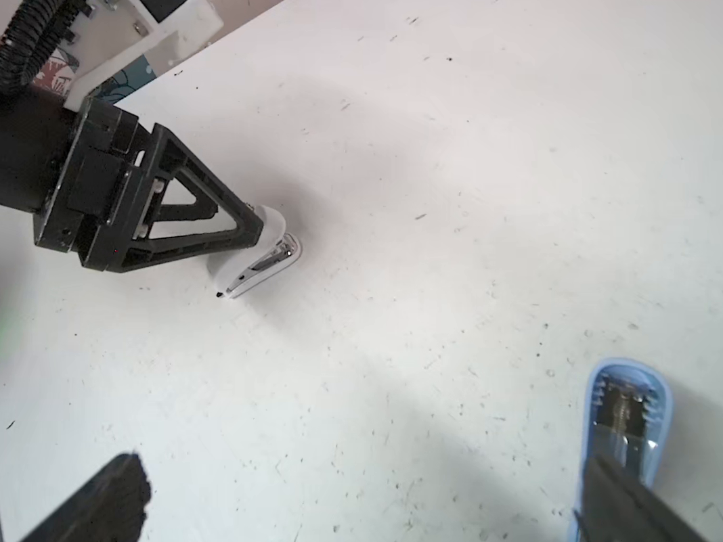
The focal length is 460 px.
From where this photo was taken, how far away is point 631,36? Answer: 37.1cm
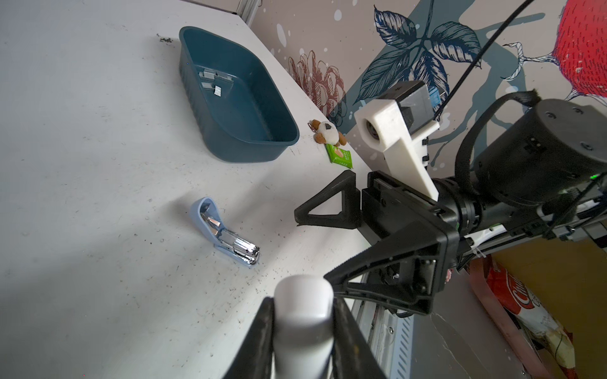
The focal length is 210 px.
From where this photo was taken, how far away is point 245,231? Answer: 30.1cm
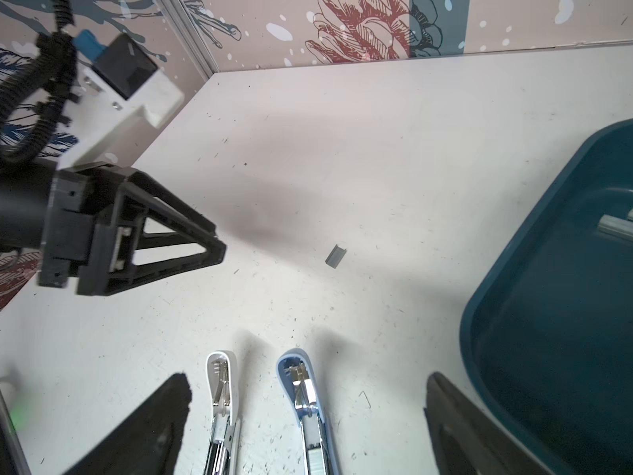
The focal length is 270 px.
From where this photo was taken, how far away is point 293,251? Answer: 32.6cm
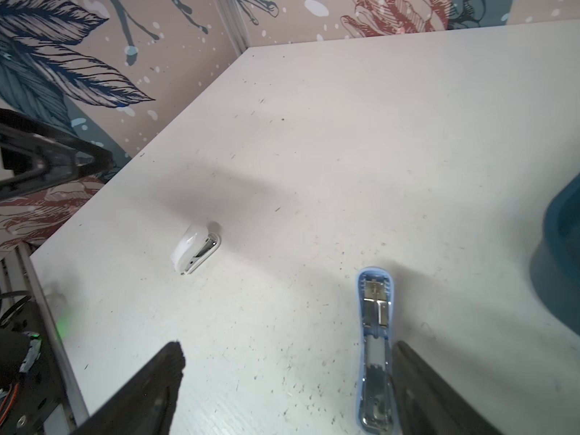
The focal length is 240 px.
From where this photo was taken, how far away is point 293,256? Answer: 27.7cm
